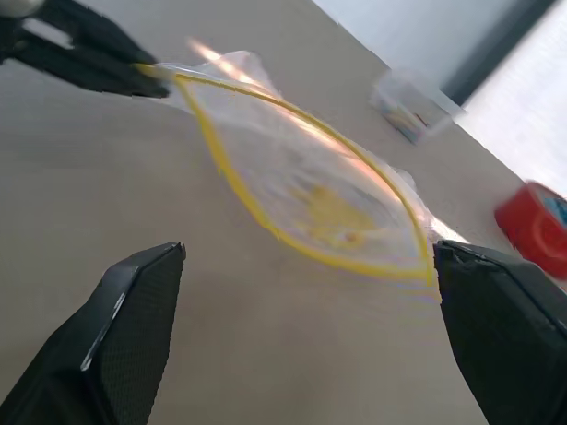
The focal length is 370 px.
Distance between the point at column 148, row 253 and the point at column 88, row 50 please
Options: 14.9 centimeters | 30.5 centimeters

14.9 centimeters

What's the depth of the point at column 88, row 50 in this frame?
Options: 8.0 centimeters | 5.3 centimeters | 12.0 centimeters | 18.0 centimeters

18.0 centimeters

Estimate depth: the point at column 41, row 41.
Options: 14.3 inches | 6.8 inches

6.8 inches

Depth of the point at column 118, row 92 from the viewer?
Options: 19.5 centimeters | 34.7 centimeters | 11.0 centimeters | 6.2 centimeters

19.5 centimeters

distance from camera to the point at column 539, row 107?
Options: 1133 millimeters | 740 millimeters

740 millimeters

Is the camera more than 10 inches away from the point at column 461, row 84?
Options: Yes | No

Yes

